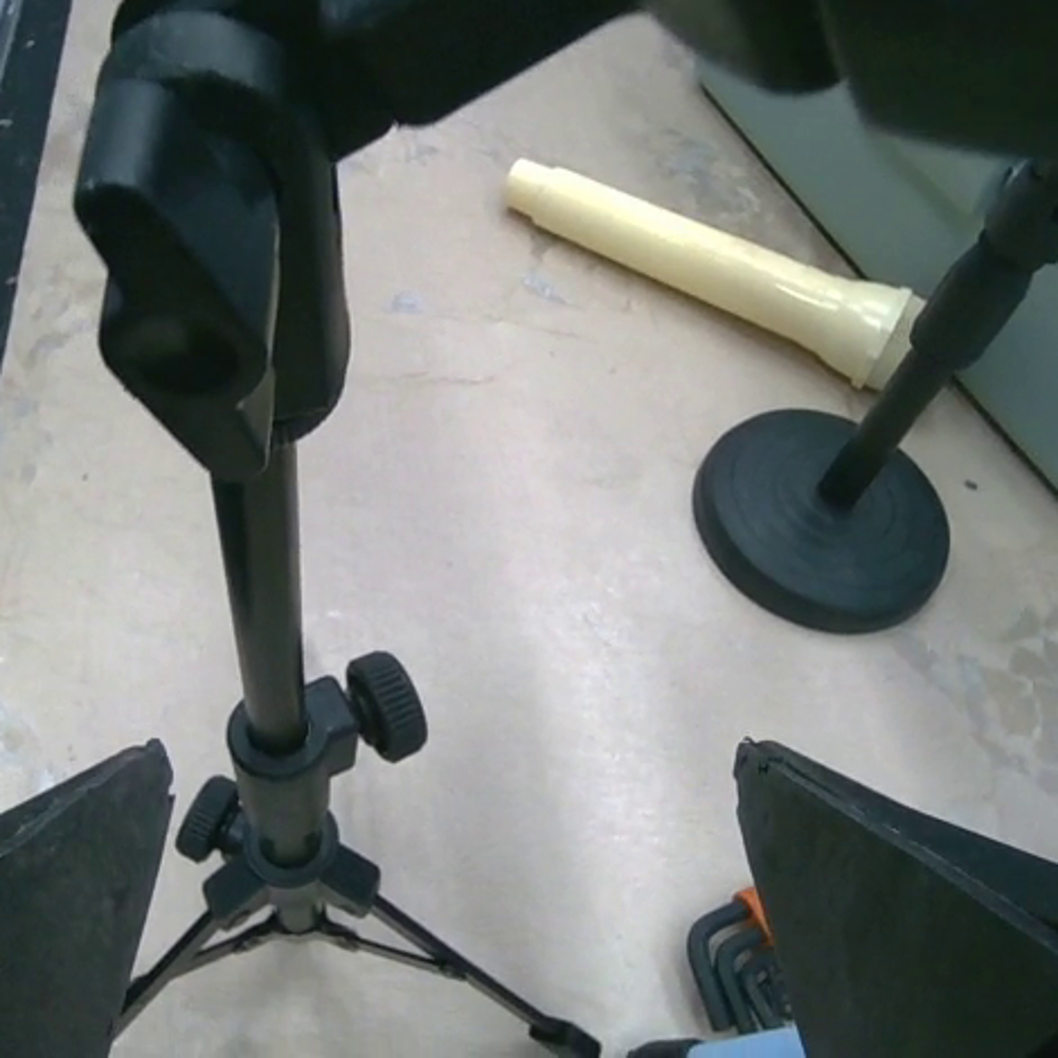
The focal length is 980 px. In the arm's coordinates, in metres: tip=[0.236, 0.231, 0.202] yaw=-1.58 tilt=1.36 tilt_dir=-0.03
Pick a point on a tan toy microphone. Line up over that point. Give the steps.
Tan toy microphone: pixel (845, 316)
Where the gripper would land: (382, 1008)
Gap right in the picture ≈ 0.200 m
Gap up in the picture ≈ 0.287 m
Picture right, in the arm's axes = (cos(yaw), sin(yaw)) = (cos(-1.58), sin(-1.58)) = (-0.009, -1.000)
Picture up, in the arm's axes = (-sin(yaw), cos(yaw)) = (1.000, -0.009)
Move = gap right · picture right + gap up · picture up = 0.200 · (-0.009, -1.000) + 0.287 · (1.000, -0.009) = (0.285, -0.203) m
New position = tip + move = (0.236, 0.231) + (0.285, -0.203) = (0.521, 0.028) m
Length of the move = √(0.285² + (-0.203)²) = 0.350 m
Lined up to begin with (within 0.02 m)? 0.350 ≥ 0.02, so no
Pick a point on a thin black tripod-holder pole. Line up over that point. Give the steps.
Thin black tripod-holder pole: pixel (818, 505)
Where the gripper would land: (382, 1008)
Gap right in the picture ≈ 0.172 m
Gap up in the picture ≈ 0.189 m
Picture right, in the arm's axes = (cos(yaw), sin(yaw)) = (cos(-1.58), sin(-1.58)) = (-0.009, -1.000)
Picture up, in the arm's axes = (-sin(yaw), cos(yaw)) = (1.000, -0.009)
Move = gap right · picture right + gap up · picture up = 0.172 · (-0.009, -1.000) + 0.189 · (1.000, -0.009) = (0.187, -0.174) m
New position = tip + move = (0.236, 0.231) + (0.187, -0.174) = (0.423, 0.057) m
Length of the move = √(0.187² + (-0.174)²) = 0.255 m
Lined up to begin with (within 0.02 m)? 0.255 ≥ 0.02, so no
